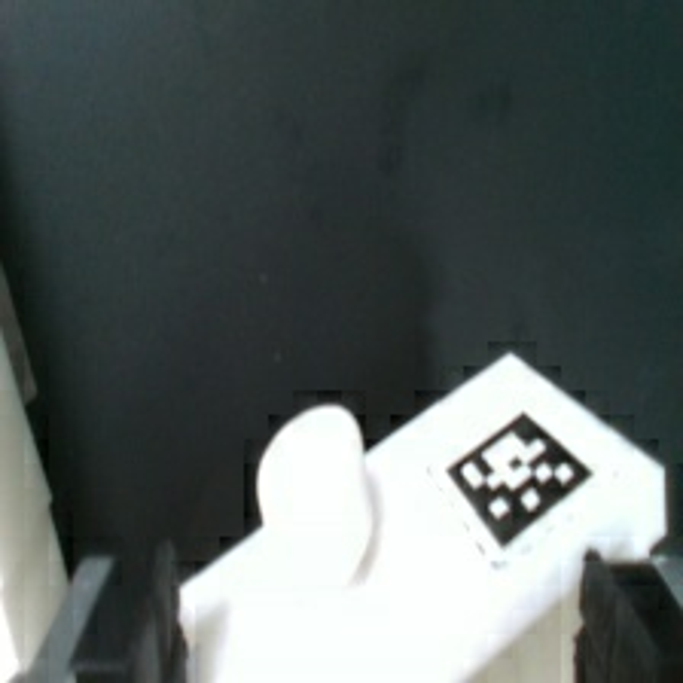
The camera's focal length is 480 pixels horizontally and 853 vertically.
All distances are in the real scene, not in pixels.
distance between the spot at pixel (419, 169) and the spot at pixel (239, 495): 6.9 centimetres
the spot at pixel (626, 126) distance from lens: 15.0 centimetres
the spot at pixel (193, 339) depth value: 12.0 centimetres
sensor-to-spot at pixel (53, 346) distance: 11.2 centimetres
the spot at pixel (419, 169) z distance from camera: 13.3 centimetres
